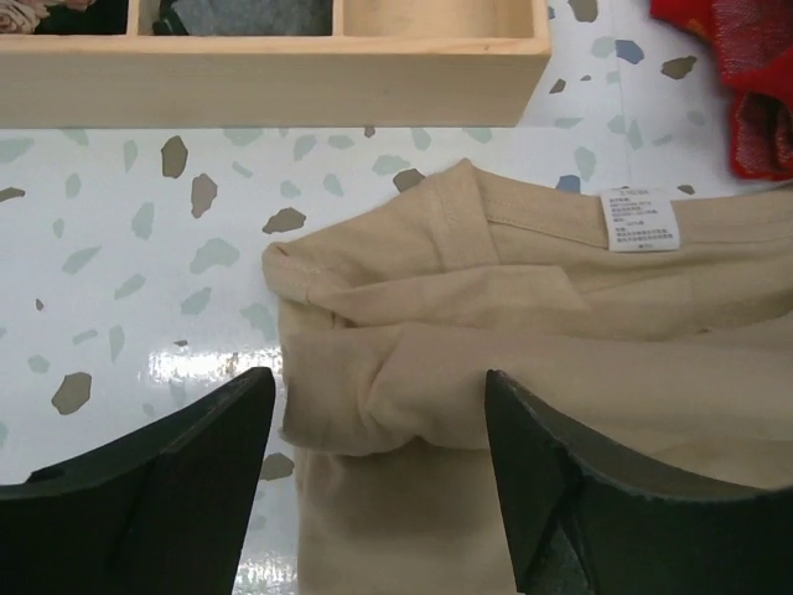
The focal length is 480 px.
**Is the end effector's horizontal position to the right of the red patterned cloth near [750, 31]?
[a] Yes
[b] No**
[b] No

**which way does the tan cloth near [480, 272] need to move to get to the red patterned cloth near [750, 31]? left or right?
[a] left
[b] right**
[b] right

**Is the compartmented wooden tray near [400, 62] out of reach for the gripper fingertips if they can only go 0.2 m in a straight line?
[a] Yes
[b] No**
[b] No

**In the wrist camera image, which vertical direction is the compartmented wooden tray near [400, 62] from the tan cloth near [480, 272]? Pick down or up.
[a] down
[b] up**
[b] up

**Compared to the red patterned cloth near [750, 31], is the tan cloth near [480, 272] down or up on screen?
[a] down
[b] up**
[a] down

